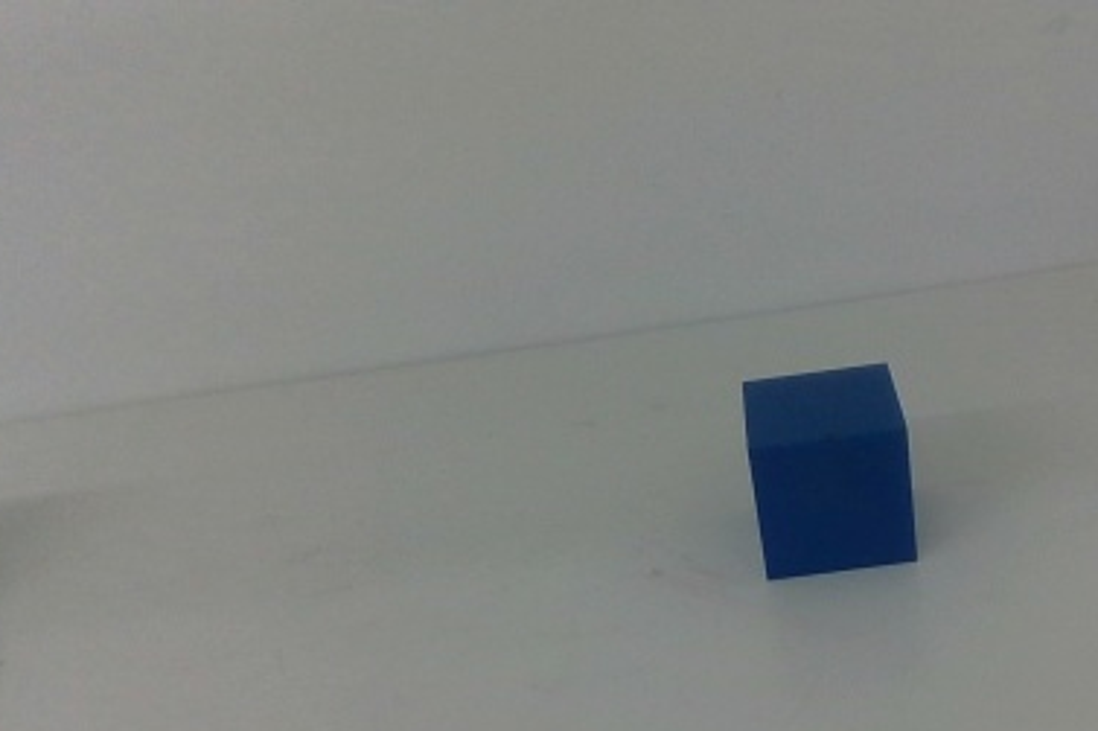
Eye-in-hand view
Operator: What depth would a depth sensor at the camera report for the blue cube at [828, 441] (centimetres)?
Robot: 40.8
Operator: What's the blue cube at [828, 441]'s width (centimetres)?
Robot: 4.9
